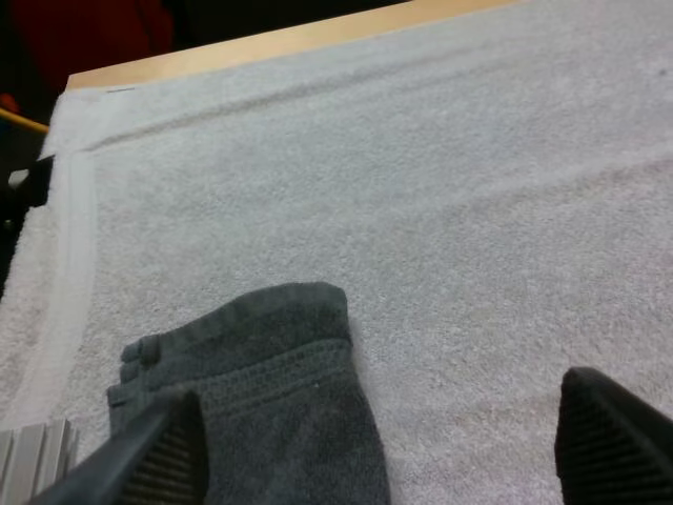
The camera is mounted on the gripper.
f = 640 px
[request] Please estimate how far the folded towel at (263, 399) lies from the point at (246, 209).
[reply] Approximately 13.1 centimetres.
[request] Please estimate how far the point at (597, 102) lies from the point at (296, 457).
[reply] Approximately 27.3 centimetres.
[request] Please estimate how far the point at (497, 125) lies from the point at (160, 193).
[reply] Approximately 20.8 centimetres.
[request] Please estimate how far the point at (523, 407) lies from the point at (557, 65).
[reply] Approximately 24.0 centimetres.
